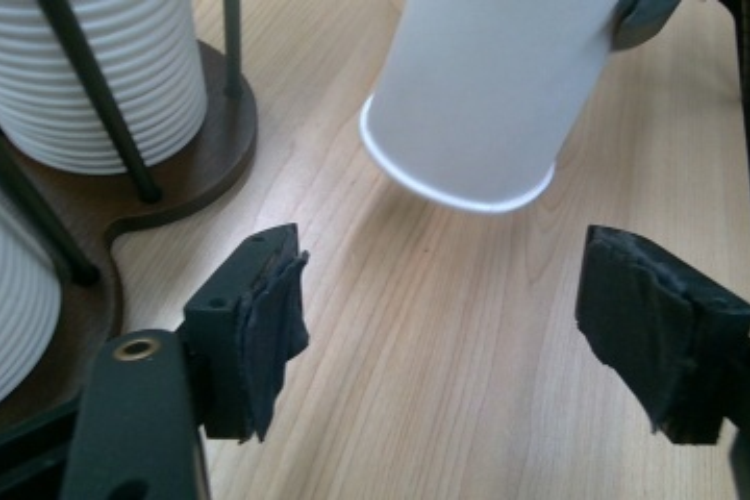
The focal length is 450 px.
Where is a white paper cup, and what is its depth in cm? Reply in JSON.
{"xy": [494, 63], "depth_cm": 11.8}
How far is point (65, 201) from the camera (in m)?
0.166
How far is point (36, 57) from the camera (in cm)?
12.8
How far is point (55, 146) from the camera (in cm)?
16.0
